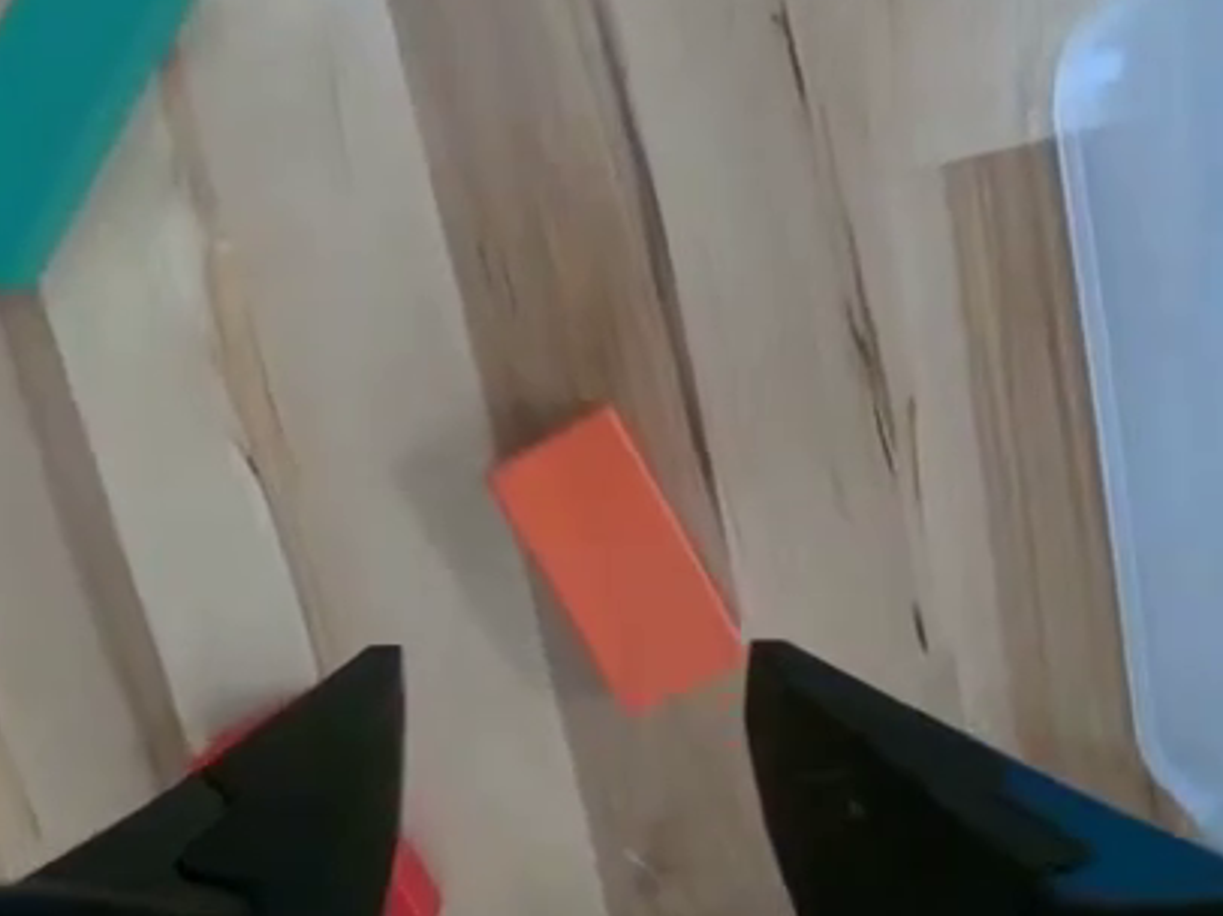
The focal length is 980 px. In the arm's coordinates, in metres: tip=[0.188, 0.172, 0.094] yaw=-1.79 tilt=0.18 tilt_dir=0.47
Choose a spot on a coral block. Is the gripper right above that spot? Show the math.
Coral block: at (619, 552)
Spot straight below the gripper: (601, 504)
Error right in the image ≈ 0.004 m
Error up in the image ≈ -0.009 m
Image right, in the arm's axes = (cos(yaw), sin(yaw)) = (cos(-1.79), sin(-1.79)) = (-0.217, -0.976)
Image up, in the arm's axes = (-sin(yaw), cos(yaw)) = (0.976, -0.217)
Move = error right * image right + error up * image up = 0.004 * (-0.217, -0.976) + (-0.009) * (0.976, -0.217) = (-0.010, -0.002) m
New position = tip + move = (0.188, 0.172) + (-0.010, -0.002) = (0.178, 0.170) m
Length of the move = sqrt((-0.010)^2 + (-0.002)^2) = 0.010 m
Lined up (within 0.02 m)? 0.010 < 0.02, so yes
